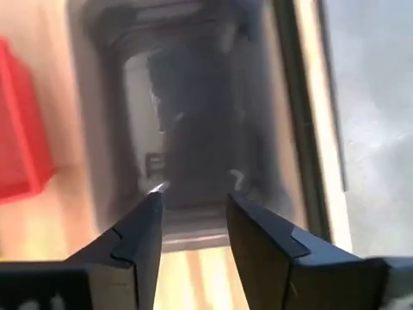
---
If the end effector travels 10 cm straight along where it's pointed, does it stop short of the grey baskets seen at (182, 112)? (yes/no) Yes.
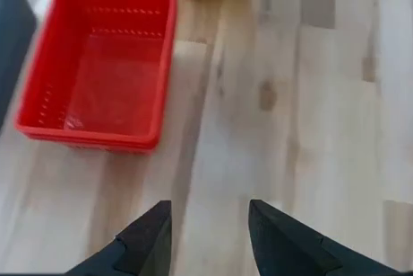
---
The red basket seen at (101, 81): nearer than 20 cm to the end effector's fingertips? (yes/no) No.
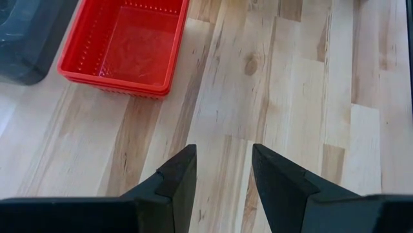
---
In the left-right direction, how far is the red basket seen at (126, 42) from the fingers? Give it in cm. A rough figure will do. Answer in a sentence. To line the gripper up with the red basket seen at (126, 42), it needs to move 13 cm to the left.
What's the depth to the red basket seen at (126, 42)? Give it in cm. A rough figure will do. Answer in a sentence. Measured from the camera, the red basket seen at (126, 42) is 29 cm away.
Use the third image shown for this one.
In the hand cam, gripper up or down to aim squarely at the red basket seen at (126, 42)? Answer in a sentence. In my own camera frame, to point at the red basket seen at (126, 42) I have to go up.
